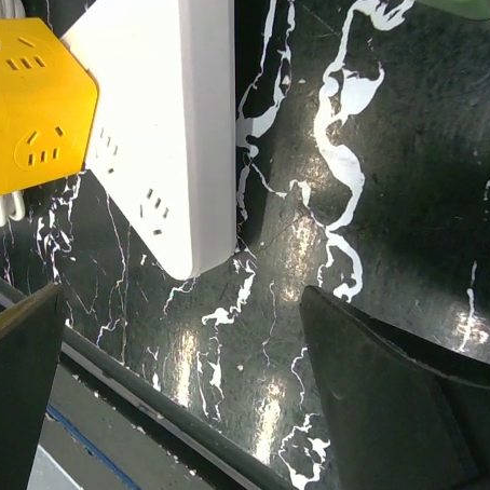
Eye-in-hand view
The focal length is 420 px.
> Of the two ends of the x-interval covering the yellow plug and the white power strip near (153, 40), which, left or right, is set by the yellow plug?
left
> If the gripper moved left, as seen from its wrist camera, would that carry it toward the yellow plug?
yes
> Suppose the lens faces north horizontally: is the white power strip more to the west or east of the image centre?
west
